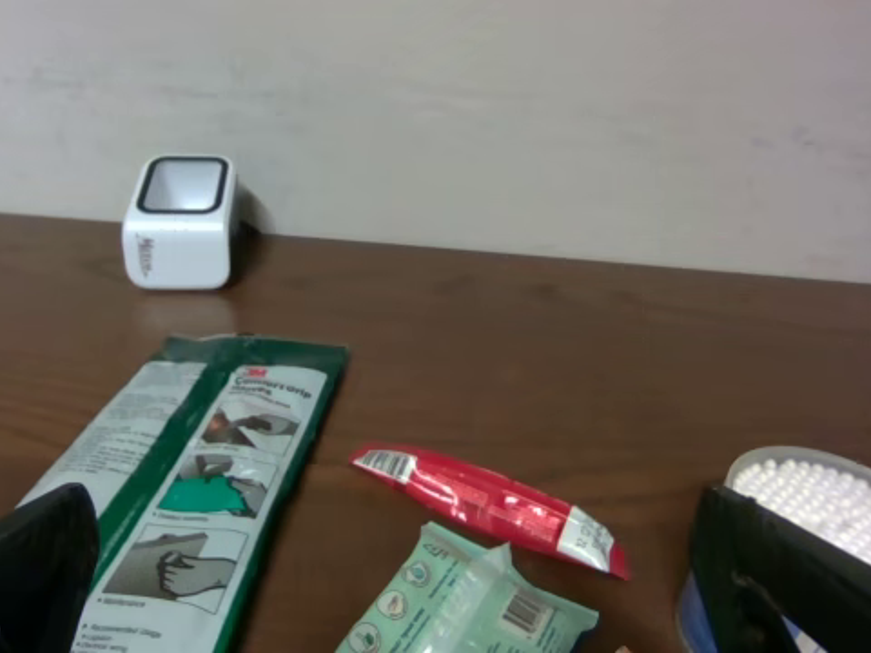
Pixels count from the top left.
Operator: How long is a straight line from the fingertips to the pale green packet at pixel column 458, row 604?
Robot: The gap between the jaw tips and the pale green packet at pixel column 458, row 604 is about 6.4 inches.
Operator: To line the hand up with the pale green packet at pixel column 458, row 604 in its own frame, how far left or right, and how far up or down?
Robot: In the gripper's own frame, pointing the fingers straight at the pale green packet at pixel column 458, row 604 calls for a shift of 1.1 inches right and 5.1 inches down.
